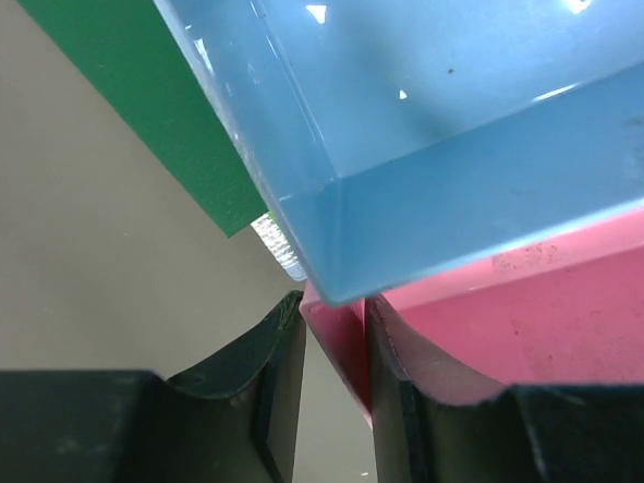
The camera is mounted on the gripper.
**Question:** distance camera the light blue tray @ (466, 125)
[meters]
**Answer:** 0.142 meters

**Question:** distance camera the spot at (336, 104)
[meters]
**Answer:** 0.143 meters

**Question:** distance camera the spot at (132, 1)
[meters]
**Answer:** 0.131 meters

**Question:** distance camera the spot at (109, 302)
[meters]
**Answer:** 0.246 meters

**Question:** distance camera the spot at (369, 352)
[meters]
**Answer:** 0.123 meters

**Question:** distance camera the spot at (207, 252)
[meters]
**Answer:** 0.220 meters

